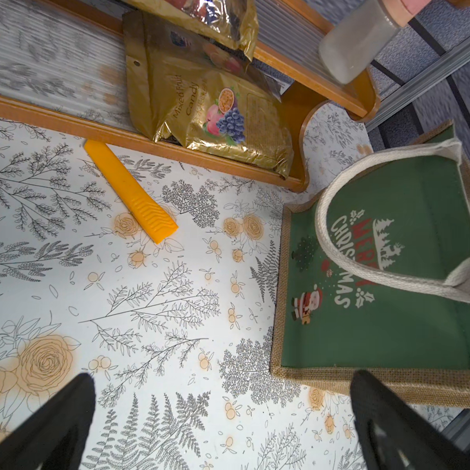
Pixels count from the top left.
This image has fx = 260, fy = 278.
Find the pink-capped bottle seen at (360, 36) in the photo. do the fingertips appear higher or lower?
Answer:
lower
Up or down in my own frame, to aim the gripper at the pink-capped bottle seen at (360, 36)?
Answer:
up
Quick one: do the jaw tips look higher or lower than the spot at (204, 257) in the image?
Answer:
lower
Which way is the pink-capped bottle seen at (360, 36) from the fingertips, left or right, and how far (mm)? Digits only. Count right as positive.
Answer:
163
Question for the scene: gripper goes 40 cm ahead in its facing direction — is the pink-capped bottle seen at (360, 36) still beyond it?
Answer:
no
